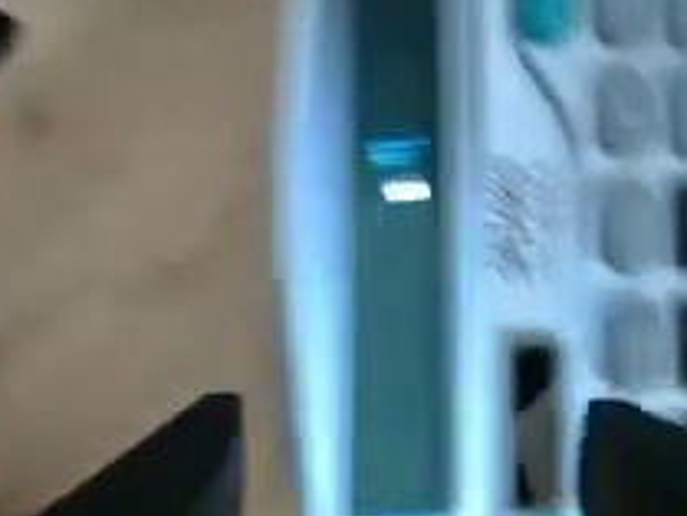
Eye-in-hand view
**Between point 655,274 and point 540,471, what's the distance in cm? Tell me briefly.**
I'd say 4.3cm.

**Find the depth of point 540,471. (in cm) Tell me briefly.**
Around 19.4cm.

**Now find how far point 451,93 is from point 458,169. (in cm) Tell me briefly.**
~1.5cm

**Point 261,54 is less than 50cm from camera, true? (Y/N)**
Y

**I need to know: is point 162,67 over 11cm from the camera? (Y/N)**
Y

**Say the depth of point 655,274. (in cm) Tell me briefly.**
Somewhere near 20.3cm.

